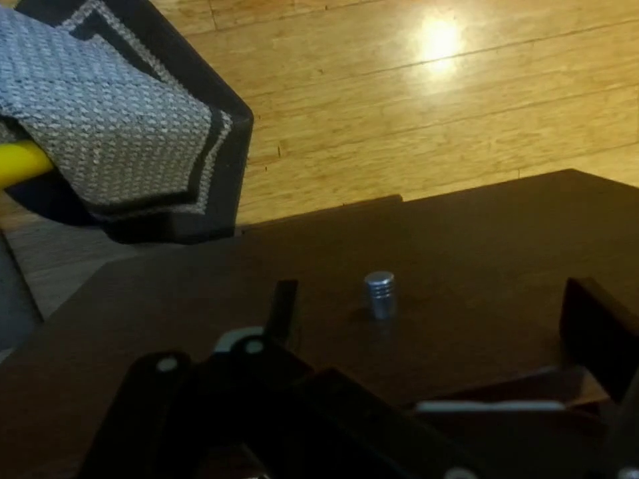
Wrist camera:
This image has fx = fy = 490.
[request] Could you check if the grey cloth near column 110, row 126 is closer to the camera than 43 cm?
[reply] No
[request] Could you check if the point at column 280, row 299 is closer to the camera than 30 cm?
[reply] Yes
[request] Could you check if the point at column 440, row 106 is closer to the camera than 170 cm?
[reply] Yes
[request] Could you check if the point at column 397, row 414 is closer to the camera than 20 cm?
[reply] Yes
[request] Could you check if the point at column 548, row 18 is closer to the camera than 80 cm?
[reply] No
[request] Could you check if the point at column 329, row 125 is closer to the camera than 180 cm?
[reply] Yes
